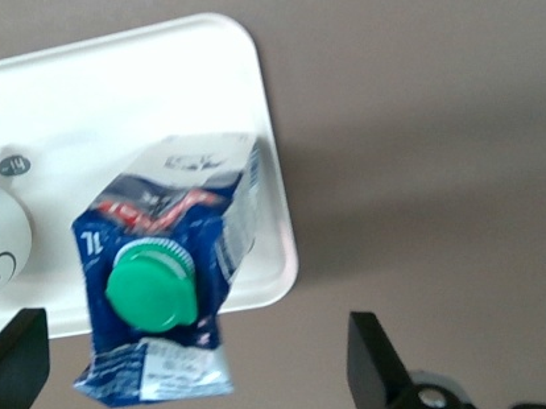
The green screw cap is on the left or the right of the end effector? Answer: Left.
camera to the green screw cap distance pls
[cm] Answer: 19.3 centimeters.
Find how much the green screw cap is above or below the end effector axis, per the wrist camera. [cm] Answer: Up 0.1 centimeters.
